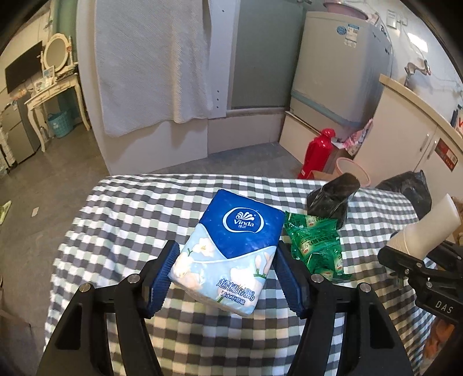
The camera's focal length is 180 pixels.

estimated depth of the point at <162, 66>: 57 centimeters.
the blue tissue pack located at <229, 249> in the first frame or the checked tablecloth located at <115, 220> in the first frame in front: The blue tissue pack.
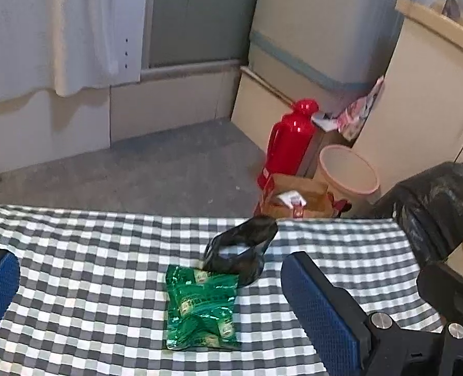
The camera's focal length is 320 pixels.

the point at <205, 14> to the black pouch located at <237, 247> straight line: 104 centimeters.
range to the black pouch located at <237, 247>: 29 centimeters.
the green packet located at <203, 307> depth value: 26 centimeters.
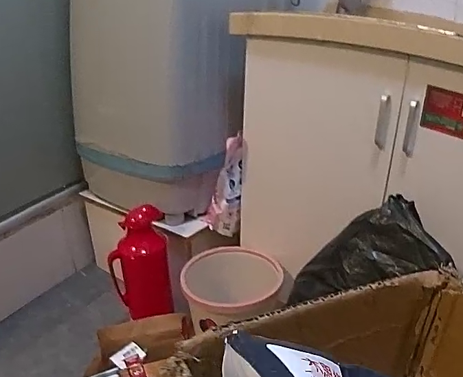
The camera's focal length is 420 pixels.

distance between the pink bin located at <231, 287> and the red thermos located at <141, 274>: 22 centimeters.
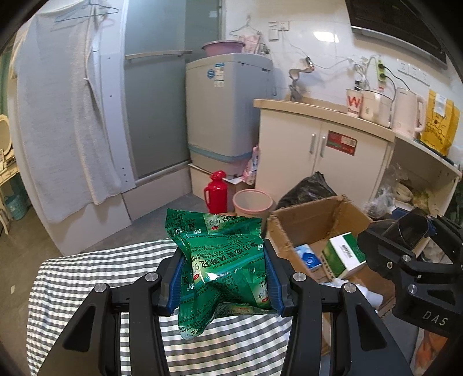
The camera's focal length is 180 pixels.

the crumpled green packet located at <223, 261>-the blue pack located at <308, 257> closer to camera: The crumpled green packet.
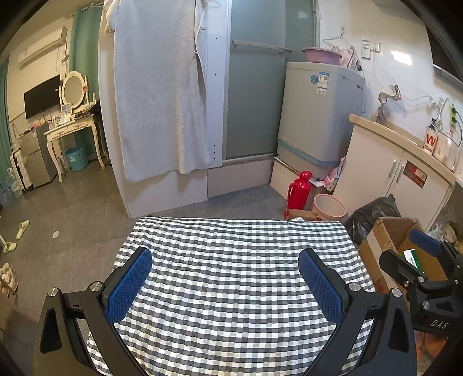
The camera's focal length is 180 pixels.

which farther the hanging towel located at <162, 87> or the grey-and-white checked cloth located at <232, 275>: The hanging towel.
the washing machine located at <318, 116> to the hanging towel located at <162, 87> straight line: 91 centimeters.
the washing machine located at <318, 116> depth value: 89 centimeters.
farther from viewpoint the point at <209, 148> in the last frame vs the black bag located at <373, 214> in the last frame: The point at <209, 148> in the last frame.
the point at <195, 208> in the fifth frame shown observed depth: 129 centimeters.
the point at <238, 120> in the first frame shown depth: 104 centimeters.
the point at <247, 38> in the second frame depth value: 124 centimeters.
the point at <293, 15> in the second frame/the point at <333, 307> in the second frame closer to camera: The point at <333, 307> in the second frame.
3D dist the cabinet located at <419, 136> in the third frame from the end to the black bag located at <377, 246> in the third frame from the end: 21 centimeters.
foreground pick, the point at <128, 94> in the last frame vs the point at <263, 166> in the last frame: The point at <128, 94> in the last frame.
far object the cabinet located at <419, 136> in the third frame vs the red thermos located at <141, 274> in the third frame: The red thermos.
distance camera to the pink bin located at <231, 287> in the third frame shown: 99 centimeters.
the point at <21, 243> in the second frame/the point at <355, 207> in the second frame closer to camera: The point at <21, 243> in the second frame.
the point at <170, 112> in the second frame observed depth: 126 centimeters.
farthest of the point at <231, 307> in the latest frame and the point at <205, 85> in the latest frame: The point at <205, 85> in the latest frame.
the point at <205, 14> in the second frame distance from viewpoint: 106 centimeters.
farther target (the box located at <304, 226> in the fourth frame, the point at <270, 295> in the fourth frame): The box located at <304, 226> in the fourth frame.
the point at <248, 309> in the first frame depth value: 8 centimeters.
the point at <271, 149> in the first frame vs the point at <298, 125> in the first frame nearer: The point at <298, 125> in the first frame.
